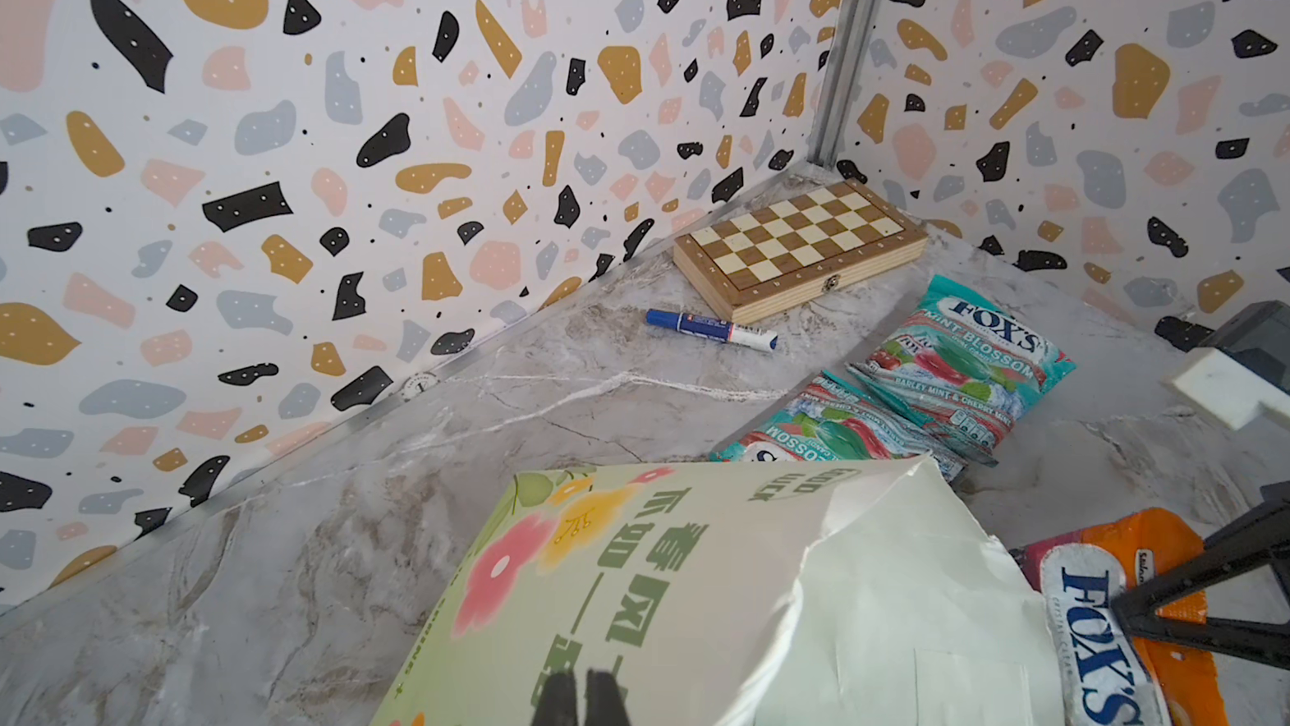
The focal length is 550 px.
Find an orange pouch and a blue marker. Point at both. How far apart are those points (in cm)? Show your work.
Orange pouch: at (1143, 699), depth ≈ 24.4 cm
Blue marker: at (694, 325), depth ≈ 55.0 cm
Offset in the image plane ≈ 23.5 cm
Depth offset = 55.0 - 24.4 = 30.6 cm
Distance = √(offset in the image plane² + depth offset²) = √(23.5² + 30.6²) = 38.6 cm
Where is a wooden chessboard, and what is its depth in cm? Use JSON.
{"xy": [792, 250], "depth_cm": 58.4}
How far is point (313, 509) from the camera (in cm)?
46.7
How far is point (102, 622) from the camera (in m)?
0.42
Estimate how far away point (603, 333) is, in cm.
57.0
